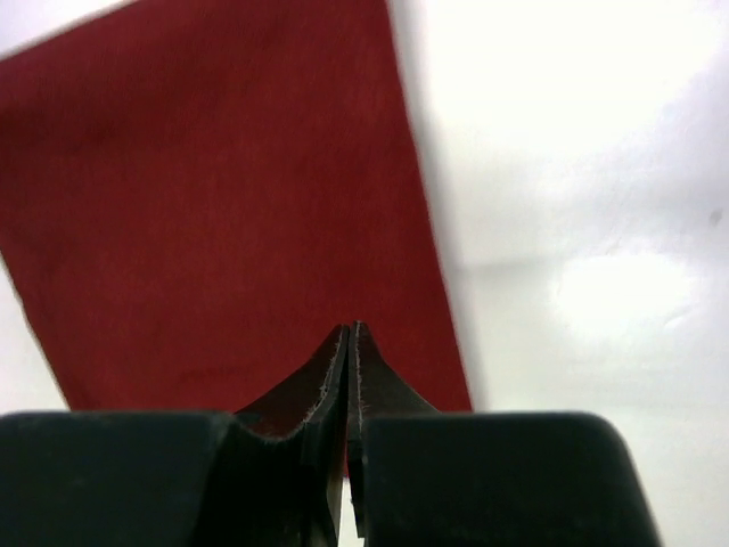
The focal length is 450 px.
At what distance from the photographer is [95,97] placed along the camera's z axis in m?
0.21

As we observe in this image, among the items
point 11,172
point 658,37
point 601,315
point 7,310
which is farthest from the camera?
point 7,310

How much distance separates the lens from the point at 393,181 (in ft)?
0.64

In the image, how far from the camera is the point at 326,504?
69 mm

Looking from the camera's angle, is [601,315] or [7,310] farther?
[7,310]

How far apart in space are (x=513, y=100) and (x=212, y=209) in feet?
0.47

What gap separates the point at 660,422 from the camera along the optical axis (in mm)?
202

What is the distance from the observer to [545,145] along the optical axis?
0.589ft

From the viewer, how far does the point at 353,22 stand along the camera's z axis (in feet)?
0.59

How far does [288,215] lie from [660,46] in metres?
0.16

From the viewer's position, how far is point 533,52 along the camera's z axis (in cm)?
17.1

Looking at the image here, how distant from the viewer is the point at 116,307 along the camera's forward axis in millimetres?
254

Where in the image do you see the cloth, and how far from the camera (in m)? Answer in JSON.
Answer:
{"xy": [215, 205], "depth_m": 0.218}

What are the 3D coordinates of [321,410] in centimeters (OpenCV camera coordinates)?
(-0.8, 2.3, 7.9)

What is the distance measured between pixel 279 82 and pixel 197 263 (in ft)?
0.33

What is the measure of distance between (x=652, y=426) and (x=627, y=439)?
12 millimetres

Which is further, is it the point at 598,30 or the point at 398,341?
the point at 398,341

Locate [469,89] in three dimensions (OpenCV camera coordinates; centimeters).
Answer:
(4.1, -7.5, 18.0)
